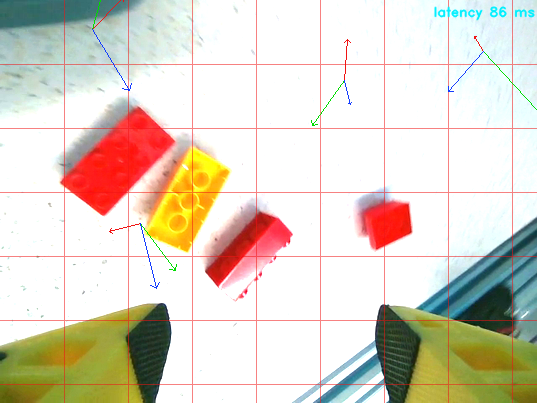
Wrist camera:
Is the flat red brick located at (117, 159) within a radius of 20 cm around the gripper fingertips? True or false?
True.
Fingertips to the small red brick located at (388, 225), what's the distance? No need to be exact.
22 cm.
